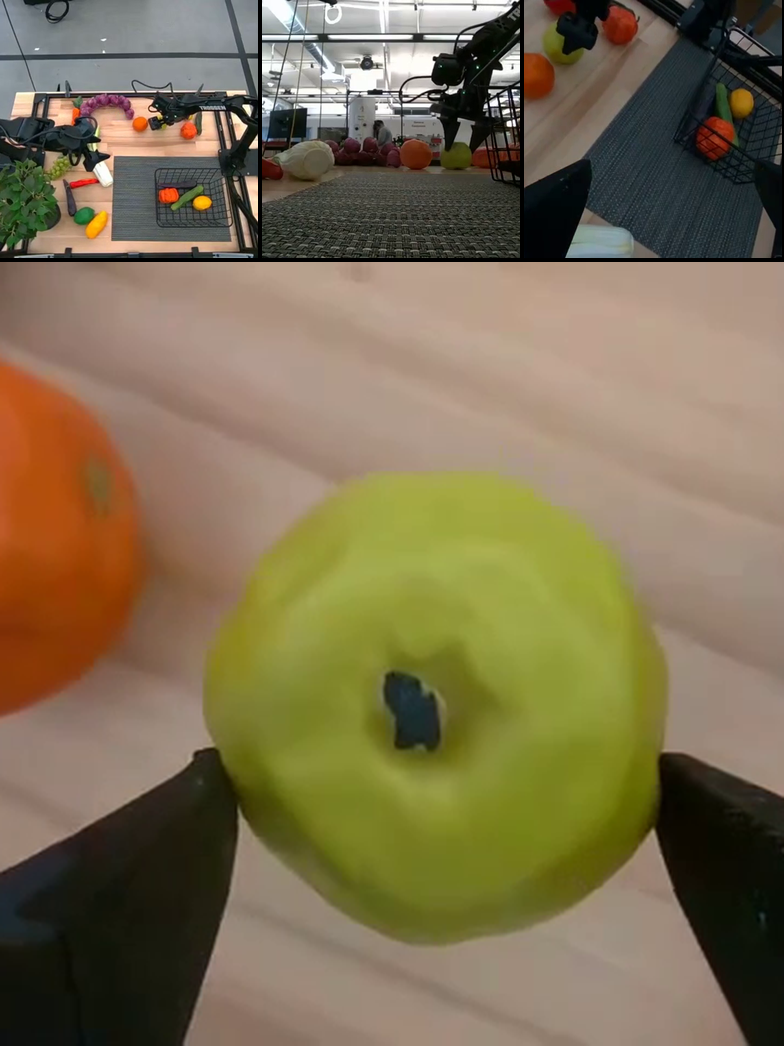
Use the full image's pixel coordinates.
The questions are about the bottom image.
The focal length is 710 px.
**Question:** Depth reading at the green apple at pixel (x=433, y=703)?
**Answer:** about 0.089 meters

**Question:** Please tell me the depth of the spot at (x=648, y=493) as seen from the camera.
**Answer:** about 0.145 meters

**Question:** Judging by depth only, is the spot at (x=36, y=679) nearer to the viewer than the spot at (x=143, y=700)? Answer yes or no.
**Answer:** yes

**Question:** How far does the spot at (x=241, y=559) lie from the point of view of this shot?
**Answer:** about 0.154 meters

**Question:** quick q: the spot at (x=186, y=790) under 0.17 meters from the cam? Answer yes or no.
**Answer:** yes

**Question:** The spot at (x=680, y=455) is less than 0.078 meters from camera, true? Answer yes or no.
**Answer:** no

